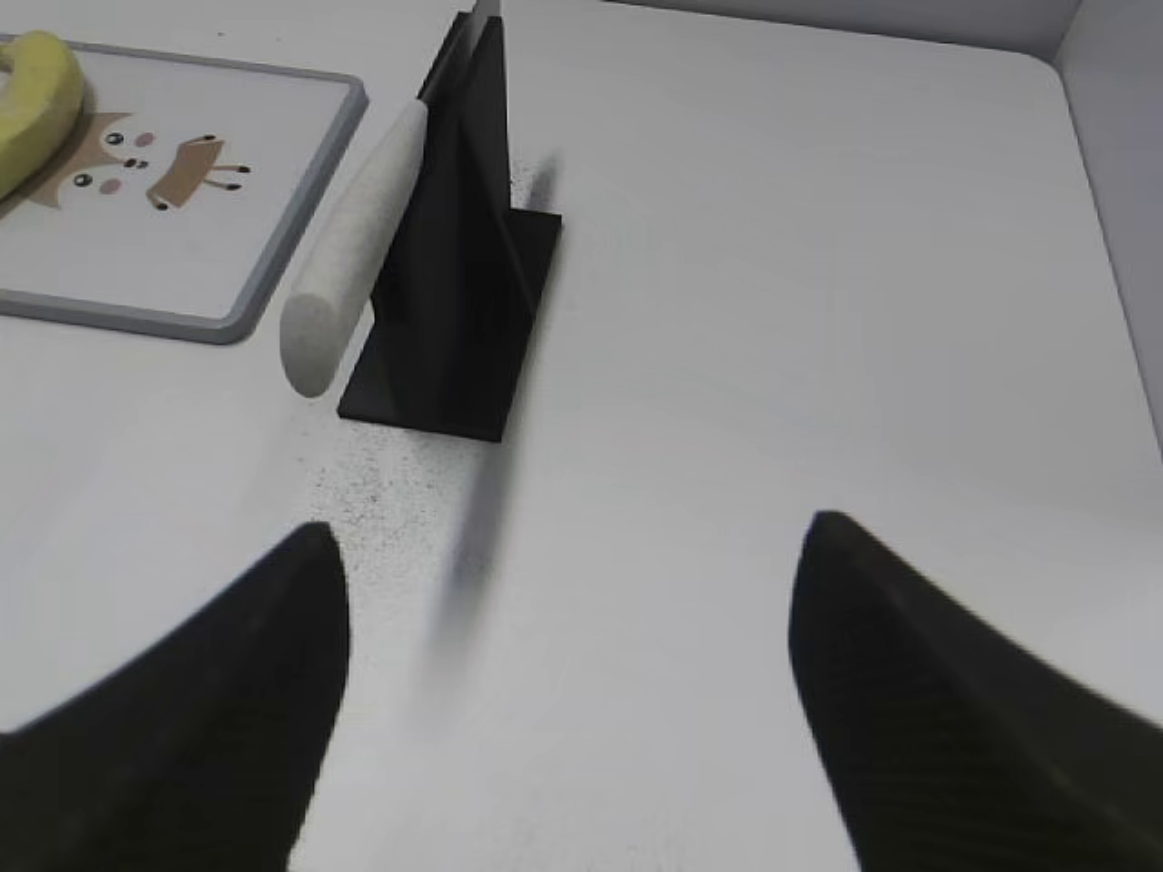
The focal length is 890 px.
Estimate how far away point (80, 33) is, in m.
0.601
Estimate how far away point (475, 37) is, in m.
0.393
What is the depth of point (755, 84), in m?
0.595
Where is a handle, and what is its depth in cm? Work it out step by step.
Pixel: (337, 280)
Opposite edges: (322, 231), (383, 258)
Size in pixels = √((383 − 322)² + (258 − 231)²) = 67 px
Real size ≈ 2.1 cm
Depth = focal length × real size ÷ size in pixels = 890 × 2.1 ÷ 67 = 27.9 cm
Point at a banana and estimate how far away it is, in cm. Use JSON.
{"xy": [42, 95], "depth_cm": 50.4}
